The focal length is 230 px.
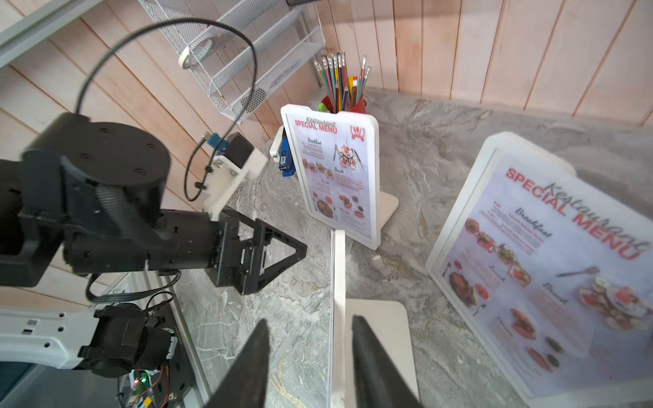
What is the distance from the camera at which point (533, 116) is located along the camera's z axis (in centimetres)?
41.5

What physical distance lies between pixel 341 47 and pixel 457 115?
0.386 metres

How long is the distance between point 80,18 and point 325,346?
0.708 metres

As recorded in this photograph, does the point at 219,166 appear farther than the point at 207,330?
No

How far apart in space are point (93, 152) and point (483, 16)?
0.589m

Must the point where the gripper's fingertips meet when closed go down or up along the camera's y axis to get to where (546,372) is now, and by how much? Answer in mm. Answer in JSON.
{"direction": "down", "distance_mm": 97}

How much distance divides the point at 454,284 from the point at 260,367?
1.002 feet

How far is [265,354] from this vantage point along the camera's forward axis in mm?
80

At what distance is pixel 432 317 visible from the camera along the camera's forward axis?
317mm

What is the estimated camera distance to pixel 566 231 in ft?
0.533

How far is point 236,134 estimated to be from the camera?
0.255 metres

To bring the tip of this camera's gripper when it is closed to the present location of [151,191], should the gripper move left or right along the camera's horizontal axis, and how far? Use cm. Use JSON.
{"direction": "left", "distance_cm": 11.4}

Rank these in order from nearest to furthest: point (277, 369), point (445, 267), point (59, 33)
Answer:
1. point (445, 267)
2. point (277, 369)
3. point (59, 33)

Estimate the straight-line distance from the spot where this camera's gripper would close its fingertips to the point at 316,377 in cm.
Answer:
30.3

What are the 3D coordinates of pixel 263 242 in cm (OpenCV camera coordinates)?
(-5.0, 3.8, 22.6)

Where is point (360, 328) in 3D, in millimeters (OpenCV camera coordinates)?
(17, 44, 85)

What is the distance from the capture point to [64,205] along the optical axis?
0.517 feet

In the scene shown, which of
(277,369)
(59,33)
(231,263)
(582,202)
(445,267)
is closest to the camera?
(582,202)

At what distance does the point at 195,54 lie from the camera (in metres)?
0.488

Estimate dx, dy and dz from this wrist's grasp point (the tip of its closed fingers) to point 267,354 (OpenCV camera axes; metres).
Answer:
(-0.017, 0.002, -0.012)

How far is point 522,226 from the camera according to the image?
7.53 inches

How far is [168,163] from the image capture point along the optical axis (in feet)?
0.530

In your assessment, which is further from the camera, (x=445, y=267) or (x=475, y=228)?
(x=445, y=267)

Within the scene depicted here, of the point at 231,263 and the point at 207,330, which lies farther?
the point at 207,330

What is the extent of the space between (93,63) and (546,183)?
73.2 cm

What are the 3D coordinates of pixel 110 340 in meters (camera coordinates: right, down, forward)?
(-0.291, 0.187, 0.328)

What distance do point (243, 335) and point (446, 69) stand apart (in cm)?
66.6
